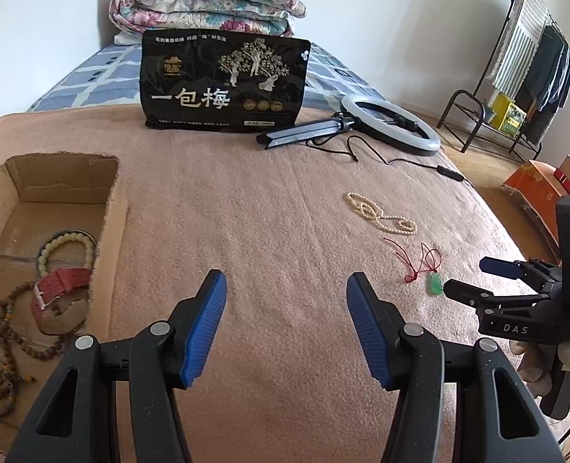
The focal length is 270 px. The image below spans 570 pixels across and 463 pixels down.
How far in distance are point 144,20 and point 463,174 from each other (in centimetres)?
170.3

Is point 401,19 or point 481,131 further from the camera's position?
point 481,131

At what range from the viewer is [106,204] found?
238 mm

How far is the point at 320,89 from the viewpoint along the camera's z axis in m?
0.644

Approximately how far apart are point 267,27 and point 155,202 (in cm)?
92.1

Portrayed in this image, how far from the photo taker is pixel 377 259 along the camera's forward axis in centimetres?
28.0

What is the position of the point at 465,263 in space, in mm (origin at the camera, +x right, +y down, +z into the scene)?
(245, 50, 307)

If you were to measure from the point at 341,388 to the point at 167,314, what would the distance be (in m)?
0.148

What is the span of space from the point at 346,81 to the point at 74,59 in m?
0.902

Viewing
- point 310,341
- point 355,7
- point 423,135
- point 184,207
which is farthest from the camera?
point 355,7

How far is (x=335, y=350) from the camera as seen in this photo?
20.5 cm

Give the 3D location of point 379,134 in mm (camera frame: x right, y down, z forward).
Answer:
(182, -184, 471)

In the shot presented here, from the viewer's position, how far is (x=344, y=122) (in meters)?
0.445

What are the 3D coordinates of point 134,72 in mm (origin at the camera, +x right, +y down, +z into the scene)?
(-377, -384, 507)

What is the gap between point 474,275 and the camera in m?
0.296

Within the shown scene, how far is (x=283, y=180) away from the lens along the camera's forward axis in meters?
0.333

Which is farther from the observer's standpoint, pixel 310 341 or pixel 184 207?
pixel 184 207

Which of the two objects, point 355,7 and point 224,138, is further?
point 355,7

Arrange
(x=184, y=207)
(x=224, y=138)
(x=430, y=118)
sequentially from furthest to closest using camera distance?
1. (x=430, y=118)
2. (x=224, y=138)
3. (x=184, y=207)

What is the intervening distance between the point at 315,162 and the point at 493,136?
266.3 cm

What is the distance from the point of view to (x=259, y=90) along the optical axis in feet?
1.107

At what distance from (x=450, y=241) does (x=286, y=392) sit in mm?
298

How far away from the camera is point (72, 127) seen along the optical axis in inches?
11.82
